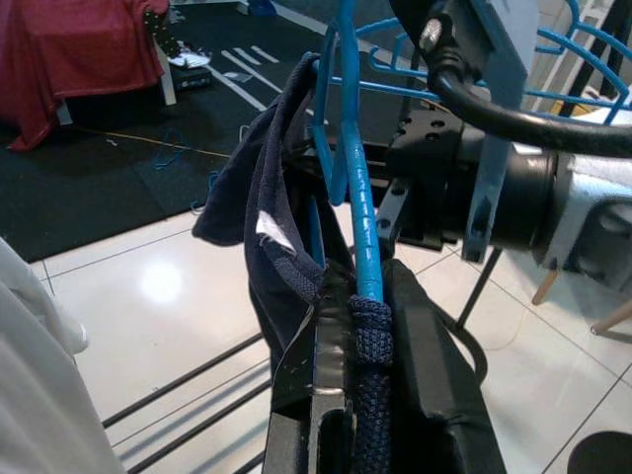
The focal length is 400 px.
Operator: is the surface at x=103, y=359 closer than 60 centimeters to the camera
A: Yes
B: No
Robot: B
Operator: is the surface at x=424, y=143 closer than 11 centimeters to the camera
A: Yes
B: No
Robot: B
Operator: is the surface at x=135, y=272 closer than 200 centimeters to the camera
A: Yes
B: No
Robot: A
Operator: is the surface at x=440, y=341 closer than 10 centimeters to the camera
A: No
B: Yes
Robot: B
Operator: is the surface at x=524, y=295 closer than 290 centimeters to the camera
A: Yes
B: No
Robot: A
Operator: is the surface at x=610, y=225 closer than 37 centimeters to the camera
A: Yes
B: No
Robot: A
